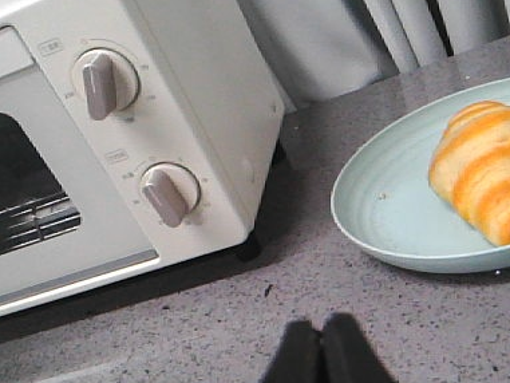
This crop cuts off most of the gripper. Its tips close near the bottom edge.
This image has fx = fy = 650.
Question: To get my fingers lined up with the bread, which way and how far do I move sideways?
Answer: 3.9 in right

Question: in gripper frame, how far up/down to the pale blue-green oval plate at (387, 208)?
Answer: 3.6 in down

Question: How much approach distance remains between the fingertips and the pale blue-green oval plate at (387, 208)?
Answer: 11.8 in

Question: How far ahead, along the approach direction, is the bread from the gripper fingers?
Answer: 9.3 in

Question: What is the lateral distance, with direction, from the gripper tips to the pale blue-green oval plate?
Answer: 1.8 in right

